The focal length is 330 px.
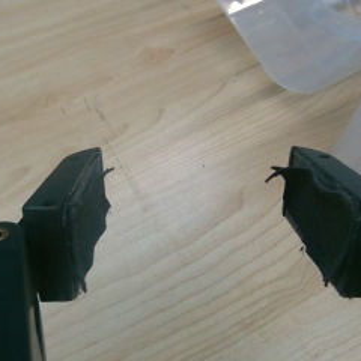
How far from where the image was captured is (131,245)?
0.220 m

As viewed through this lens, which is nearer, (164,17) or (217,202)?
(217,202)

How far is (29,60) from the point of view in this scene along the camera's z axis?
0.305 meters

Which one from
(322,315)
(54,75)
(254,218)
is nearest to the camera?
(322,315)

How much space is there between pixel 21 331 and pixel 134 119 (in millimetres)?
236

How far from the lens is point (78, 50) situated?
0.313 m

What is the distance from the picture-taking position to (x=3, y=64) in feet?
0.995

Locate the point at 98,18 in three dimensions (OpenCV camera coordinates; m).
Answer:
(-0.086, -0.170, 0.338)

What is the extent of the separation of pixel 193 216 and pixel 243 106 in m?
0.112

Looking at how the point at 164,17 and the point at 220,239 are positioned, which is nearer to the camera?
the point at 220,239

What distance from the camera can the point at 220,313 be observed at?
0.200 metres

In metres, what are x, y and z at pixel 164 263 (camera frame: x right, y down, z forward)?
(-0.011, 0.055, 0.215)

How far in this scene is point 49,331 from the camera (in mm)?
193

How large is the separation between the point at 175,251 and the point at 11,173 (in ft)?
0.456

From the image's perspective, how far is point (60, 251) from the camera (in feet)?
0.251

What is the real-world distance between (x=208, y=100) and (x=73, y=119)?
0.117m

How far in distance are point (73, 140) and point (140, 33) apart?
0.463 feet

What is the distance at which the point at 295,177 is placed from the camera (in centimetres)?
10.4

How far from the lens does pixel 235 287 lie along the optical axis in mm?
208

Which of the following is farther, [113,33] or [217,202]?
[113,33]

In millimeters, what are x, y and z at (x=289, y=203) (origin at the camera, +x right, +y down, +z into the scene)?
(37, 8, 110)

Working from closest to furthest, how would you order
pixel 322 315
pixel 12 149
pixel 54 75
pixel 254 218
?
pixel 322 315 < pixel 254 218 < pixel 12 149 < pixel 54 75

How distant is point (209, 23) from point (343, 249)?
312 mm
